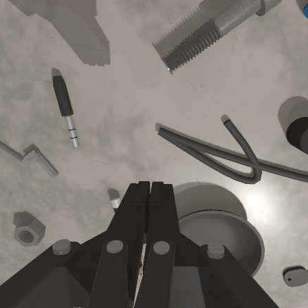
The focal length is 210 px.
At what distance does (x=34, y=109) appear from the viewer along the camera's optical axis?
0.655 feet

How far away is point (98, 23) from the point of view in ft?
0.557

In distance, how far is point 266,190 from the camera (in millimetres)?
204

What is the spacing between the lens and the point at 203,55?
0.169 meters

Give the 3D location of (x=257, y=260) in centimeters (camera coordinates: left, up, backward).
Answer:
(-10.2, -10.5, -20.7)

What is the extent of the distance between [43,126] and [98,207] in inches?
3.82

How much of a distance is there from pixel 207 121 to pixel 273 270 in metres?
0.188

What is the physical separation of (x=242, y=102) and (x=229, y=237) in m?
0.139

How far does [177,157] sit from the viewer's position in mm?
202

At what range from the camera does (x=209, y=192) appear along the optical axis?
0.692ft

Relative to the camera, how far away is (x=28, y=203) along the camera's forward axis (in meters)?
0.237

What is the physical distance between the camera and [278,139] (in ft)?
0.609

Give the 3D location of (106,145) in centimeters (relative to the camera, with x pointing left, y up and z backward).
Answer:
(4.4, 0.8, -20.5)

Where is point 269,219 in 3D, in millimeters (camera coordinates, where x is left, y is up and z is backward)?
(-119, -68, -215)

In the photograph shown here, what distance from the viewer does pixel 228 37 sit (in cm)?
16.3
